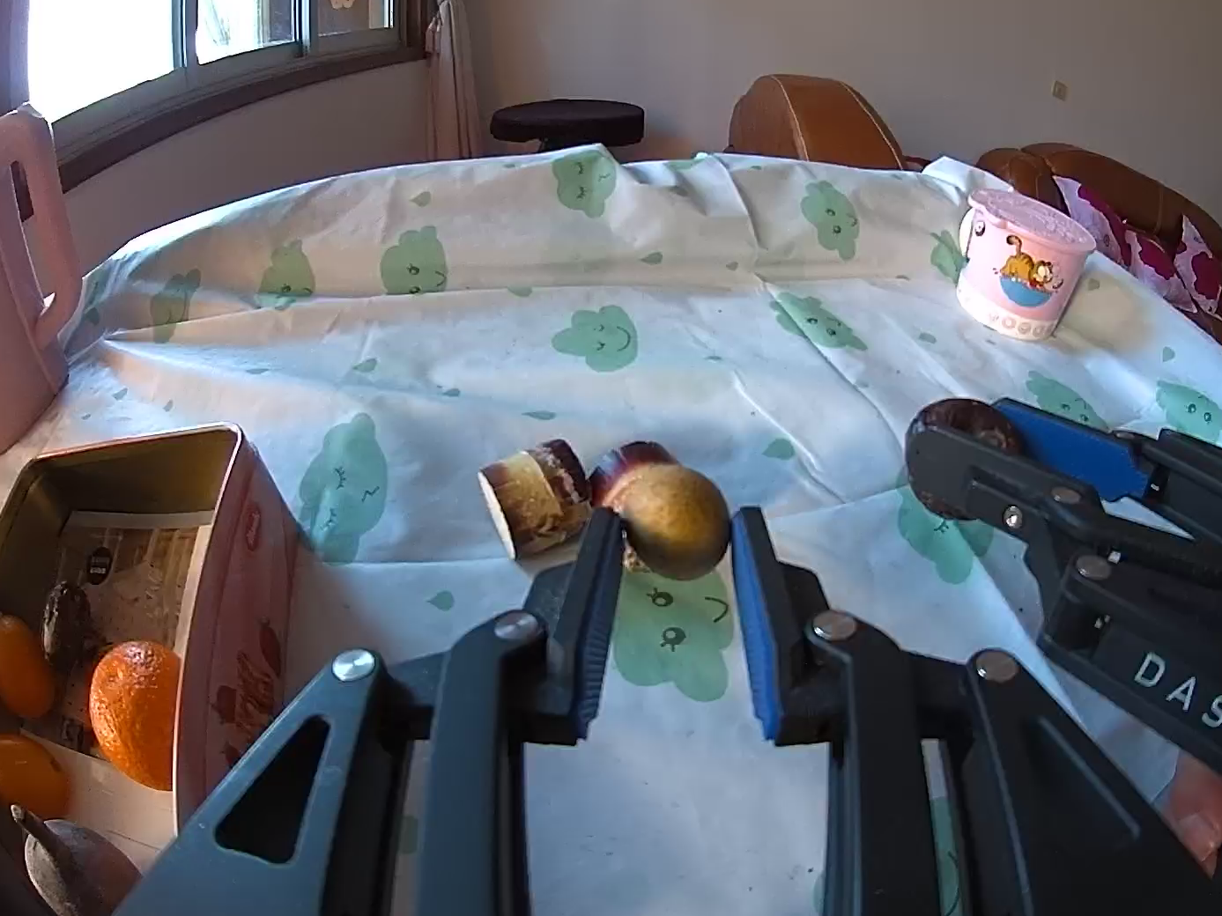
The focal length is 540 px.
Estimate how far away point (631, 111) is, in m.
1.84
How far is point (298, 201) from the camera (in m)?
0.28
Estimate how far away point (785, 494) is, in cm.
20.1
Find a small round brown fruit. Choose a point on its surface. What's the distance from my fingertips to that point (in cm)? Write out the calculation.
Where the fingertips would meet: pixel (674, 528), depth ≈ 13.1 cm
Small round brown fruit: pixel (673, 510), depth ≈ 11.4 cm
Forward = object depth − fingertip depth = 11.4 − 13.1 = -1.7 cm
Right of the fingertips ≈ 0.0 cm
Down from the fingertips ≈ -0.8 cm
Distance = √(forward² + right² + down²) = √((-1.7)² + 0.0² + (-0.8)²) = 1.9 cm
